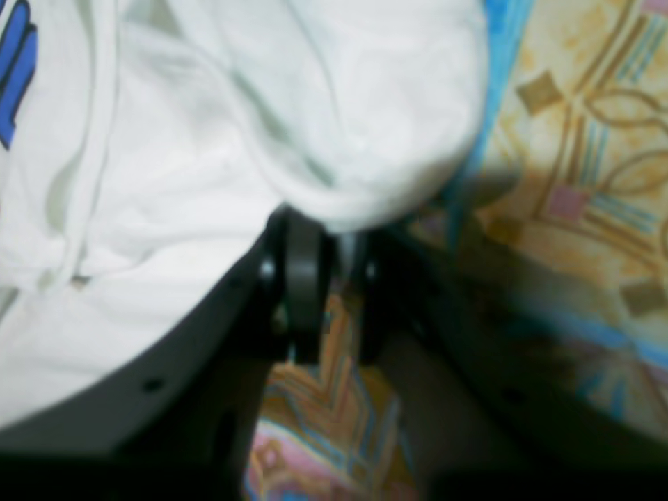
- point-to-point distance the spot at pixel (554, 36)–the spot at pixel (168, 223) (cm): 13
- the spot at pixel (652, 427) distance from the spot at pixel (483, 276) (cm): 5
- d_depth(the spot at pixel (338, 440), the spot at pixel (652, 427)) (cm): 5
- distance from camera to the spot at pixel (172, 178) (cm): 14
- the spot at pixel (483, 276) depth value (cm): 10
